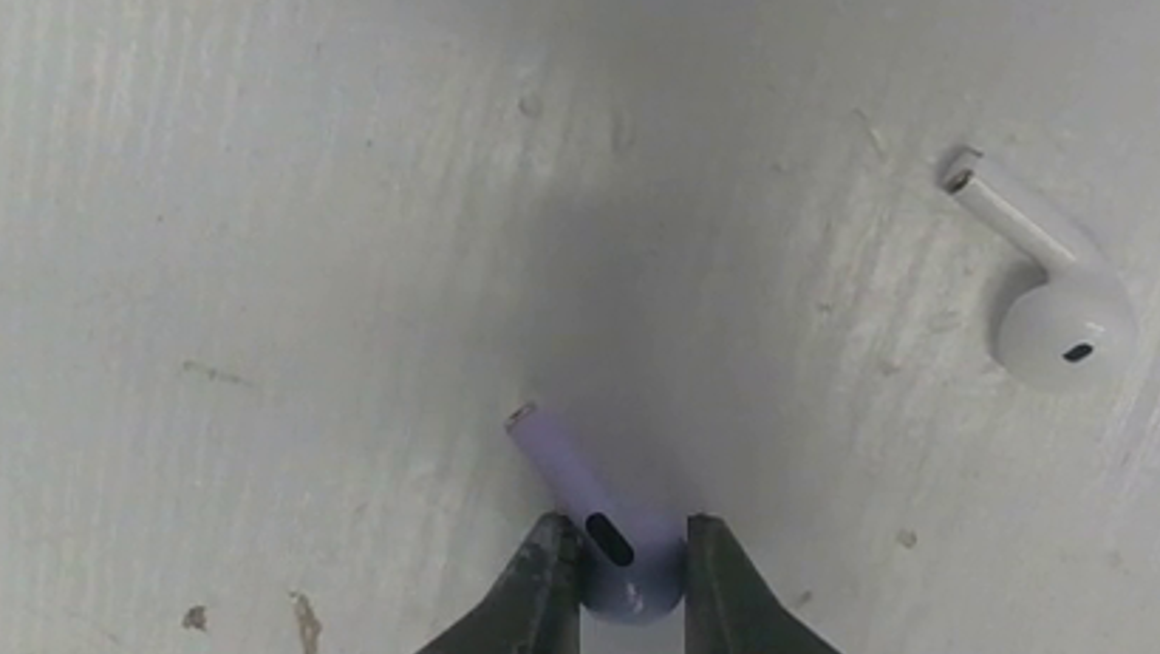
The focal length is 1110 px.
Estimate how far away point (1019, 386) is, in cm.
14.6
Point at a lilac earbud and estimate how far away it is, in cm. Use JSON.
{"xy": [632, 542], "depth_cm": 14.8}
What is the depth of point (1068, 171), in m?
0.138
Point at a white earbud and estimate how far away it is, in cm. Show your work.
Position in the image: (1068, 338)
Endpoints: (1014, 176), (1081, 387)
Size in pixels = sqrt((1081 - 1014)^2 + (387 - 176)^2) = 221 px
True size: about 2.8 cm
Distance = focal length * true size / size in pixels = 1110 * 2.8 / 221 = 14.1 cm
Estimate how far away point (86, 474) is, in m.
0.151
